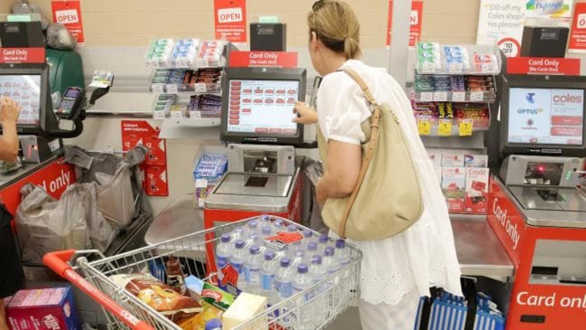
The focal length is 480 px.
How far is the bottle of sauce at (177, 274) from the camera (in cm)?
172.8
